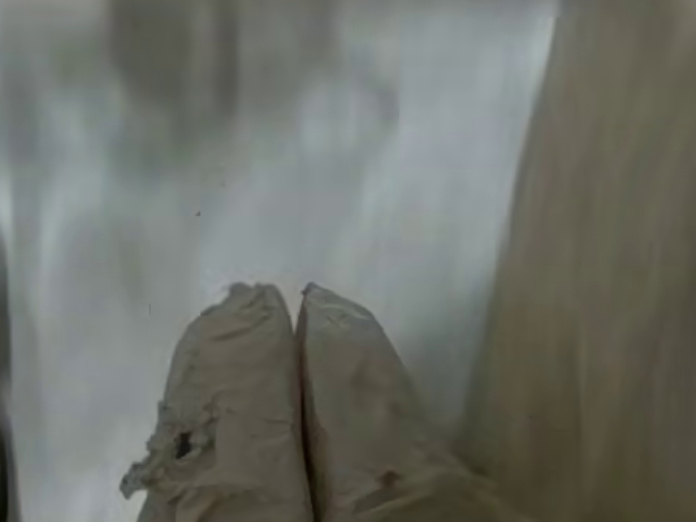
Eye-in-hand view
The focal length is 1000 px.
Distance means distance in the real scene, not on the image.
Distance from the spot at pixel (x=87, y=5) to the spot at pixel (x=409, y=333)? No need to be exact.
Roughly 0.33 m.
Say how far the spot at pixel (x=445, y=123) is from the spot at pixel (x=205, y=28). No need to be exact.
Roughly 0.17 m.
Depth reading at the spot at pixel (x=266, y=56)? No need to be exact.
Roughly 0.63 m.
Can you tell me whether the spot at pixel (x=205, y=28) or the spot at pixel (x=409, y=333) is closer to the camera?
The spot at pixel (x=205, y=28).
